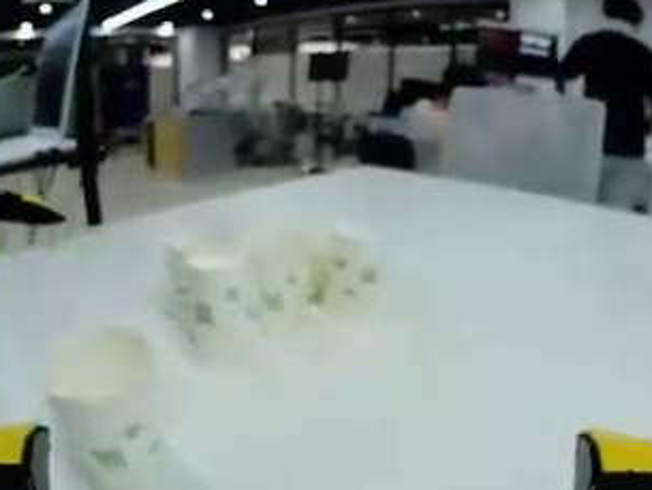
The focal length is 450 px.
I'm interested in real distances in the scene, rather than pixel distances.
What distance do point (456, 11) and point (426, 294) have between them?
5367 millimetres

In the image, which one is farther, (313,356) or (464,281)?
(464,281)

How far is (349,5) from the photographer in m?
5.01

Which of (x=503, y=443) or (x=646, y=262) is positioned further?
(x=646, y=262)

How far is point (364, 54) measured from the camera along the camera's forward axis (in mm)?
5116

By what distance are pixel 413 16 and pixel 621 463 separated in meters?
5.72

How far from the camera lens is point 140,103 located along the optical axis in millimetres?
4945

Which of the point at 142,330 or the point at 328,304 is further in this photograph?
the point at 328,304

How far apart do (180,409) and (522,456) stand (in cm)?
23.8

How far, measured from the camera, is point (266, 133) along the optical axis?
5150mm

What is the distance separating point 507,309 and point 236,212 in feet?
1.72

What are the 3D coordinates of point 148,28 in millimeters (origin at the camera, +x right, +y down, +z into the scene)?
(-2143, -2638, 4781)

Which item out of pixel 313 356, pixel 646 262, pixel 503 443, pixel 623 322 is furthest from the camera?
pixel 646 262

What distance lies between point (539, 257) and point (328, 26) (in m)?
5.20

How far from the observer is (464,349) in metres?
0.39

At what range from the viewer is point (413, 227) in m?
0.74

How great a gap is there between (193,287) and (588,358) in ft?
1.16

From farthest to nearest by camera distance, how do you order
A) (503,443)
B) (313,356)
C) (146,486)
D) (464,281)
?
(464,281) → (313,356) → (503,443) → (146,486)

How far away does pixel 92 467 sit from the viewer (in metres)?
0.21

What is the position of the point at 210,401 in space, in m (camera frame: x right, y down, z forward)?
(-0.083, 0.115, 0.311)

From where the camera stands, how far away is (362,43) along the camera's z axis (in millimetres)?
5136

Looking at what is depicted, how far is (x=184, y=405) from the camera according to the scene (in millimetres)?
305

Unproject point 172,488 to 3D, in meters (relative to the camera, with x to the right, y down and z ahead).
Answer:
(-0.088, 0.144, 0.227)
